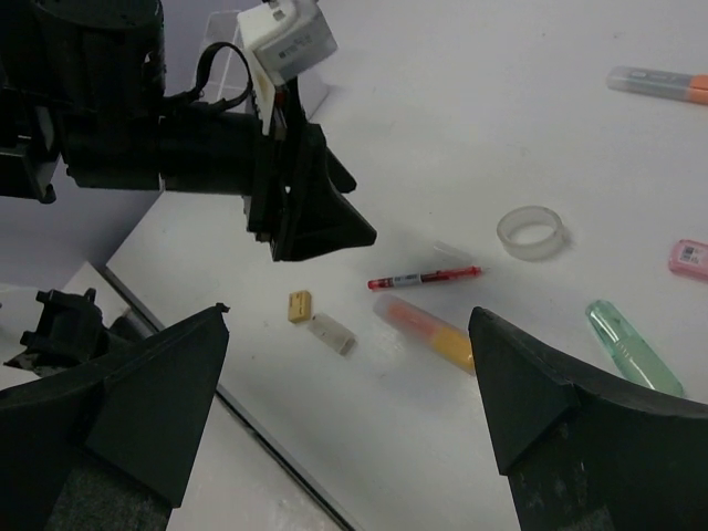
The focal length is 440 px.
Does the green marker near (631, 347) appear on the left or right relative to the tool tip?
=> right
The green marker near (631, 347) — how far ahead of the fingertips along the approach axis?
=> 72 mm
